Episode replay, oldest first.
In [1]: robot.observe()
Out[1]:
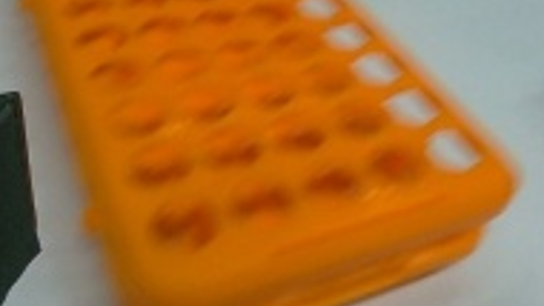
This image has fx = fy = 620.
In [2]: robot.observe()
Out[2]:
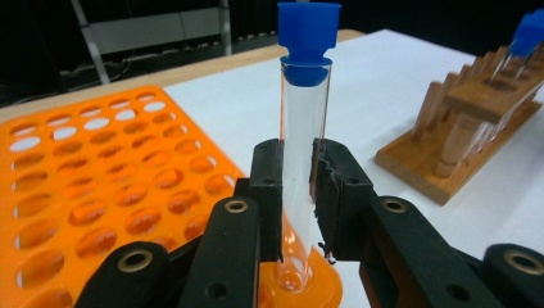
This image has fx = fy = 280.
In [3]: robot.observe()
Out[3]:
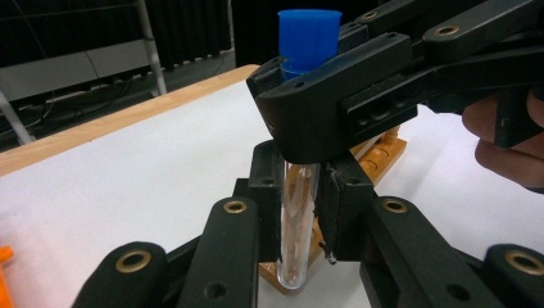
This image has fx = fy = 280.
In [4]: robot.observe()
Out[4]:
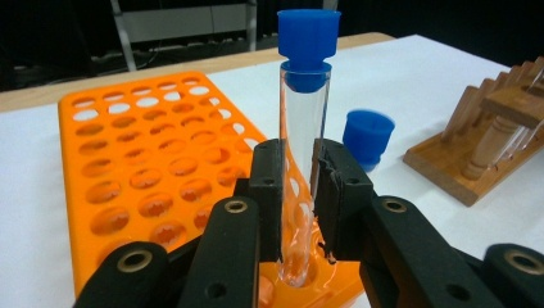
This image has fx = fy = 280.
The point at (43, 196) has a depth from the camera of 21 cm.
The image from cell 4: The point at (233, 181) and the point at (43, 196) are 15 cm apart.
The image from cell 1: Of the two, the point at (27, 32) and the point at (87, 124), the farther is the point at (27, 32).
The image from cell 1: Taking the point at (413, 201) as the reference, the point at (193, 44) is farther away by 4 cm.
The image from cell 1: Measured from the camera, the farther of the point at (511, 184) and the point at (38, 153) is the point at (38, 153).
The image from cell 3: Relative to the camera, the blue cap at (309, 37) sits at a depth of 7 cm.
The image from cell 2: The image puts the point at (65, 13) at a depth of 162 cm.
